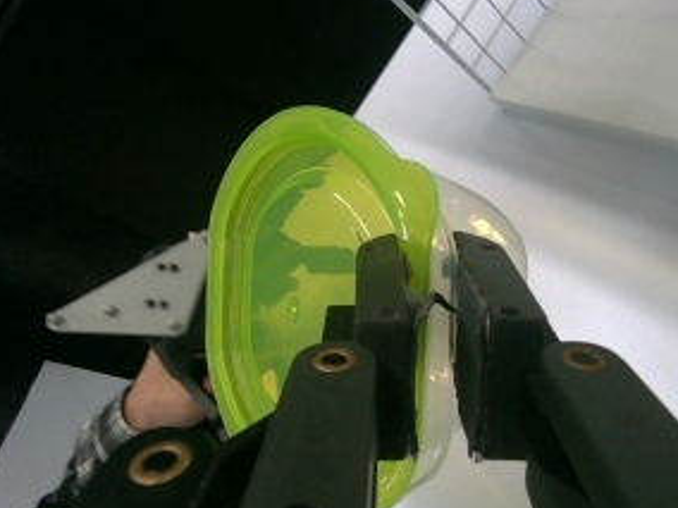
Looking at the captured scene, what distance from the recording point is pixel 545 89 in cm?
30.2

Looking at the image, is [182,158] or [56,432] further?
[56,432]

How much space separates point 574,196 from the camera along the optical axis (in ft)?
0.890

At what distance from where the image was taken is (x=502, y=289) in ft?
0.273

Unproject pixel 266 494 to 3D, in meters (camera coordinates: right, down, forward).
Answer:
(-0.007, 0.024, 0.052)

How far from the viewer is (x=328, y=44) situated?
3.950 feet

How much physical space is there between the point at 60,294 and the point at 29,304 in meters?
0.062

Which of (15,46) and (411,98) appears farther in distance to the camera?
(15,46)

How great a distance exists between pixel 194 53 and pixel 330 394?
1164 millimetres

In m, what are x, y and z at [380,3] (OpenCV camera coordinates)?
(0.101, -0.593, 1.213)

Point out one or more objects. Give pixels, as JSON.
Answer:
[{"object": "white wire basket", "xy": [497, 20]}, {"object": "green container", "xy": [294, 285]}]

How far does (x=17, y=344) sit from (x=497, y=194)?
1.222m

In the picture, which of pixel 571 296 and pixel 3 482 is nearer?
pixel 571 296

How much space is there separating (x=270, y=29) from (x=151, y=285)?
1.004 m

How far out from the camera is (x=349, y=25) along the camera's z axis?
1.206 m

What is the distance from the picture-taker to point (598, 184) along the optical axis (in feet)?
0.862

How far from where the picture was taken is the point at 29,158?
105.6cm

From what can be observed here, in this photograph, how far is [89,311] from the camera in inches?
10.52
